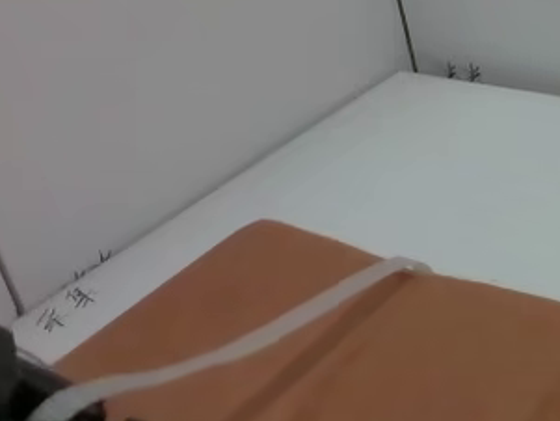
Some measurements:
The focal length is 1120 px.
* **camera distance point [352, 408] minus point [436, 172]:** -222 mm
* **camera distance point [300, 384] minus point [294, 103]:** -301 mm
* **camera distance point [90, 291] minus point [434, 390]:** 226 mm
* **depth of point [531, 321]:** 610 mm
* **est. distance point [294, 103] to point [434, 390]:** 388 mm
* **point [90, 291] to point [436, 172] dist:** 260 mm
